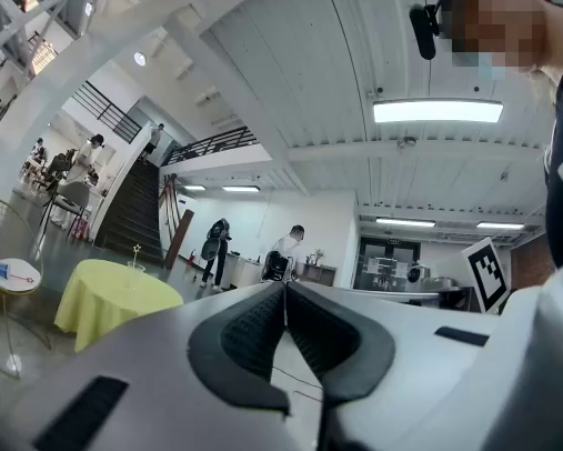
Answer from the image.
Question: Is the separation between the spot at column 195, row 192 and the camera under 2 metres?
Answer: no

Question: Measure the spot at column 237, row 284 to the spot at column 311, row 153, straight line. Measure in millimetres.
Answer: 2844 millimetres

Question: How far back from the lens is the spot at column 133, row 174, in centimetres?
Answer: 374 centimetres

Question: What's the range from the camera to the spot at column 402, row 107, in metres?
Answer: 0.94 metres

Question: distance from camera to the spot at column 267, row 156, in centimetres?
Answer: 254 centimetres

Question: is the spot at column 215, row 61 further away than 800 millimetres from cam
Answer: yes

